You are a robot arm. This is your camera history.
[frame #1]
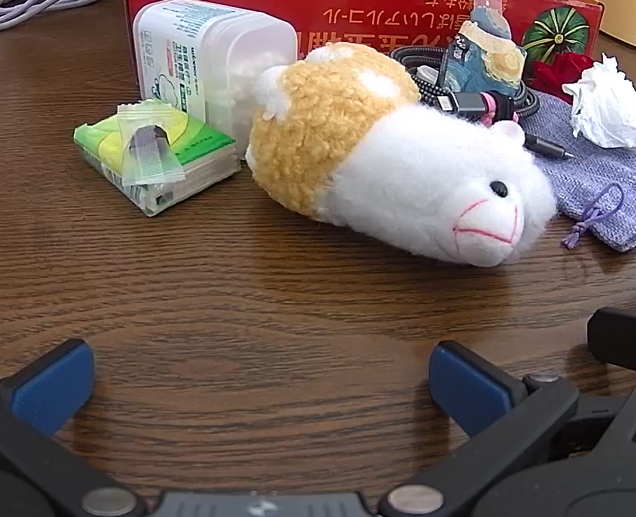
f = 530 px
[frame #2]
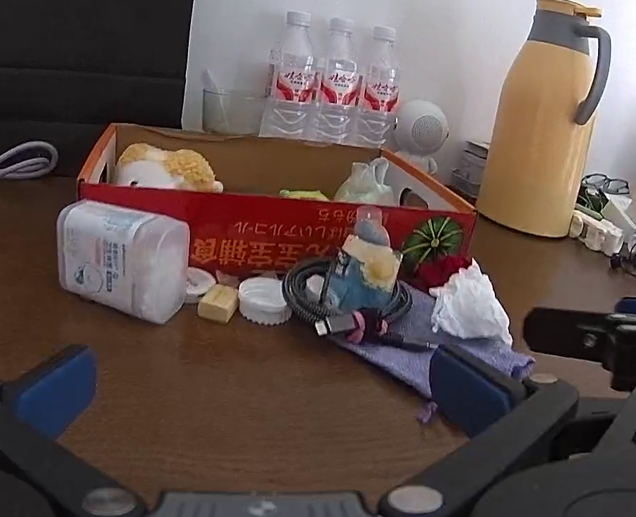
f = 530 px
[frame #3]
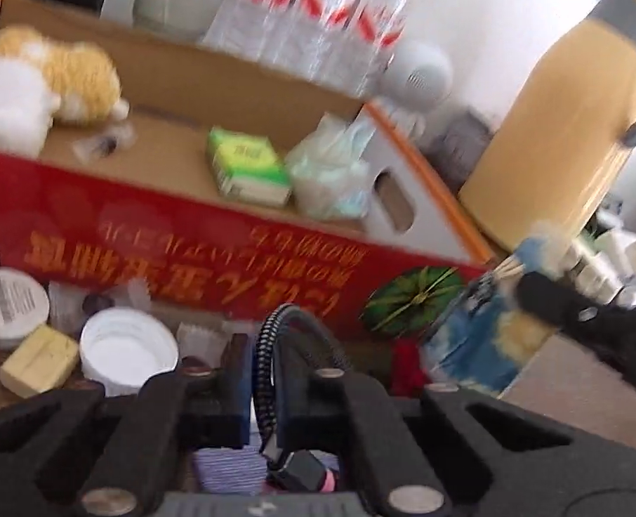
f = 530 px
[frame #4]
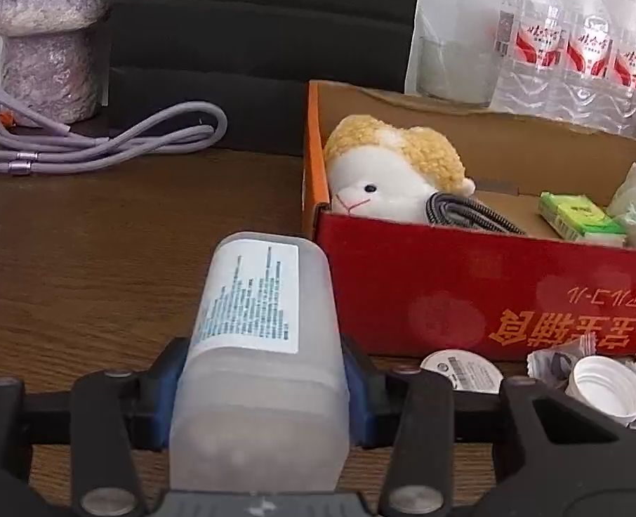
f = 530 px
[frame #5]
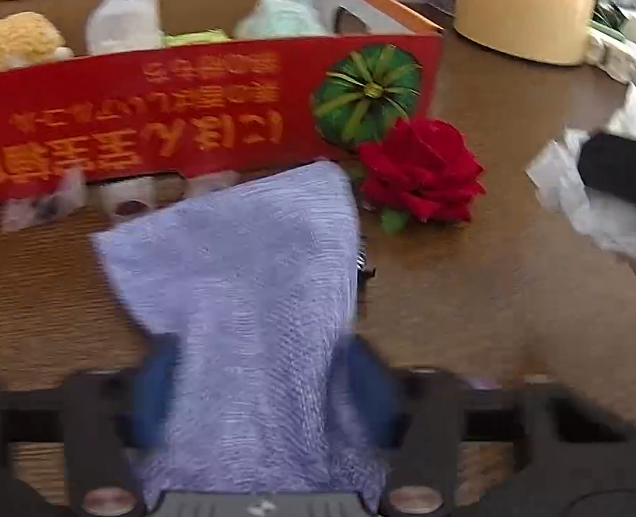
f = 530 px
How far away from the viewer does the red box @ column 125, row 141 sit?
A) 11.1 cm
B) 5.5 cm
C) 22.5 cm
C) 22.5 cm

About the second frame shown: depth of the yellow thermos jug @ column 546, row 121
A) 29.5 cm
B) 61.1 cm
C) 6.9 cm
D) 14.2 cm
B) 61.1 cm

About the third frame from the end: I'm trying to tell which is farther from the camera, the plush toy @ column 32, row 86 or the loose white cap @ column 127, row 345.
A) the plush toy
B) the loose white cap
A) the plush toy

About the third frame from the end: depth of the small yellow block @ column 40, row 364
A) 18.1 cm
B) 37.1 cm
A) 18.1 cm

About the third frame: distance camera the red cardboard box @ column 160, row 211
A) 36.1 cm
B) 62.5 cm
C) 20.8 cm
C) 20.8 cm

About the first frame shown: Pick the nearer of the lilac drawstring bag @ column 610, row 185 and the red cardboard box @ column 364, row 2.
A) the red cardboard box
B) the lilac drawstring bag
B) the lilac drawstring bag

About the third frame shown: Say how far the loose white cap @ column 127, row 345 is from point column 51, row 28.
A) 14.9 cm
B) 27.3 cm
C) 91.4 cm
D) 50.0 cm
B) 27.3 cm

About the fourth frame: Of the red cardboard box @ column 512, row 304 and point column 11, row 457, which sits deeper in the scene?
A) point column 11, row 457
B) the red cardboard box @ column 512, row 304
B) the red cardboard box @ column 512, row 304

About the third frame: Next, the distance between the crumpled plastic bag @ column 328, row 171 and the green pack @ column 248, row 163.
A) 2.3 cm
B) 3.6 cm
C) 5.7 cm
C) 5.7 cm

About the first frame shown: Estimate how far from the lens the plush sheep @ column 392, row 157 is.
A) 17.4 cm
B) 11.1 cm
A) 17.4 cm

